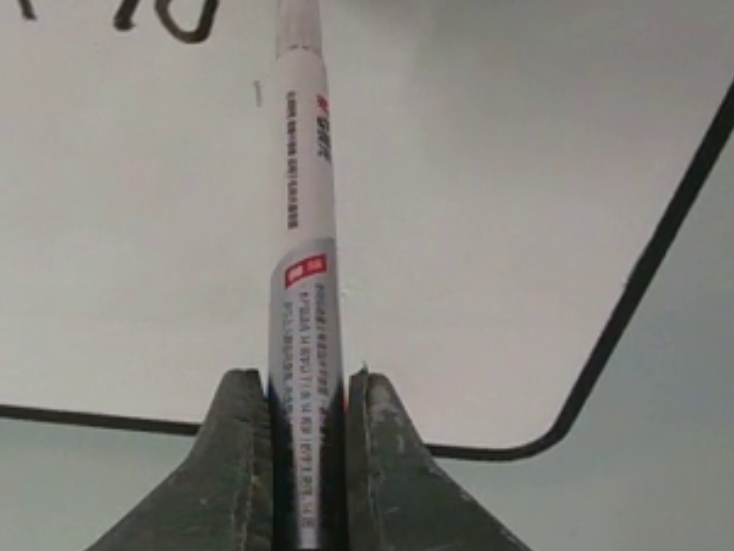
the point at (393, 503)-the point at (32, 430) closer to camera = The point at (393, 503)
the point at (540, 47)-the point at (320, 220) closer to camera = The point at (320, 220)
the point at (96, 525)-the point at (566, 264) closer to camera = The point at (566, 264)
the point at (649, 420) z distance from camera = 35.8 centimeters
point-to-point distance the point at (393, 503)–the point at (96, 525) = 25.4 centimeters
